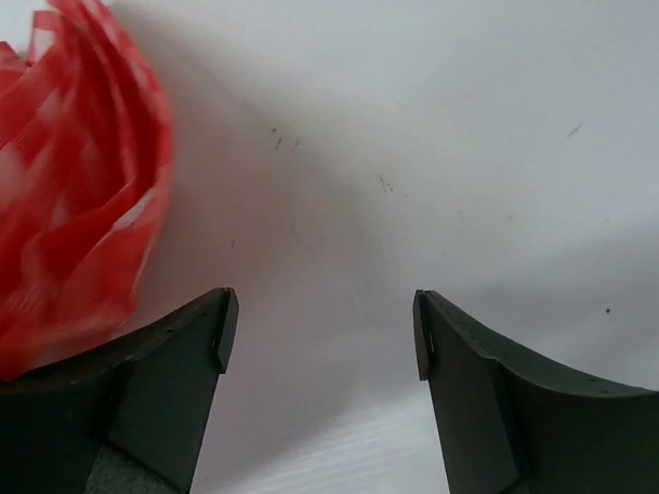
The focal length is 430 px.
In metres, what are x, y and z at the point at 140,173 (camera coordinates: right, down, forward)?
(-0.140, -0.055, 0.316)

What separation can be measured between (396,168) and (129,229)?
186mm

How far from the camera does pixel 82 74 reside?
13.01 inches

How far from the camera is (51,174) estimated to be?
0.996 ft

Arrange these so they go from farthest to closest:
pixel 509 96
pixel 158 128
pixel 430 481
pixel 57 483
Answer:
pixel 158 128 > pixel 509 96 > pixel 430 481 > pixel 57 483

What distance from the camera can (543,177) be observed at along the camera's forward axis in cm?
25.7

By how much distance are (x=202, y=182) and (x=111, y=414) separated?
262 mm

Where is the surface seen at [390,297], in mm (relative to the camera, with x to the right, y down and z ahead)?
(39, 32, 269)

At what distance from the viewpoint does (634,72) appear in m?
0.253

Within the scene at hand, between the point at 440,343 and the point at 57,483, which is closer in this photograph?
the point at 57,483

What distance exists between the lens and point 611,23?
0.262 meters

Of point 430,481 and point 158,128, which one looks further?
point 158,128

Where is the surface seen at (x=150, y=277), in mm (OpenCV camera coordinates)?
(-133, 22, 318)

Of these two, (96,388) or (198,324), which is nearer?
(96,388)

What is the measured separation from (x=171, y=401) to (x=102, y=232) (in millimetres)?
225

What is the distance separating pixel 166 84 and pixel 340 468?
1.037 ft

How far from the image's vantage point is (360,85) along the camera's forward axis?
0.301 metres

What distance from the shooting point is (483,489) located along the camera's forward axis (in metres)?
0.085

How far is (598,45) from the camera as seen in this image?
0.261m

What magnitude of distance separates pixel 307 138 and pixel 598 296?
0.211m

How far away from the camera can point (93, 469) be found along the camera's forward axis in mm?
72

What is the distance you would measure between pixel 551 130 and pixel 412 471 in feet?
0.741

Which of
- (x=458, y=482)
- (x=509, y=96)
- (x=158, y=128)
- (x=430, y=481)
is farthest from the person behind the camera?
(x=158, y=128)
